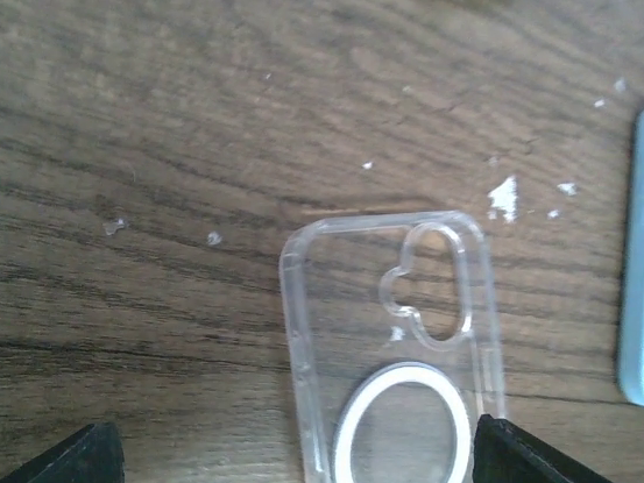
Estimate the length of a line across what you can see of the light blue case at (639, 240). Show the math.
Physical size: about 14.1 cm
Opposite edges: (639, 116), (639, 404)
Apparent size = 404 - 116 = 288 px
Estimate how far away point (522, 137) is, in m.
0.190
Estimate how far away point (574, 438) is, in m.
0.192
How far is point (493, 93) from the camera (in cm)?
18.3
